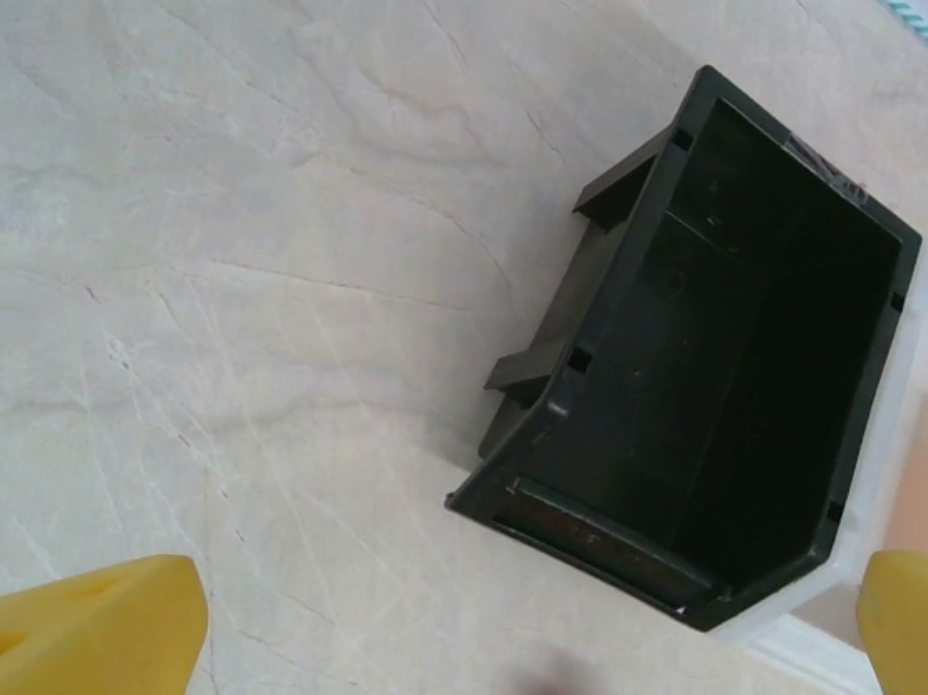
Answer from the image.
- If you stood in front of the camera looking at it, would the black bin seen at x=670, y=447 be on your right?
- No
- To centre the black bin seen at x=670, y=447 in a zoomed-in view, which direction should the view window pan, right or left?
- Right
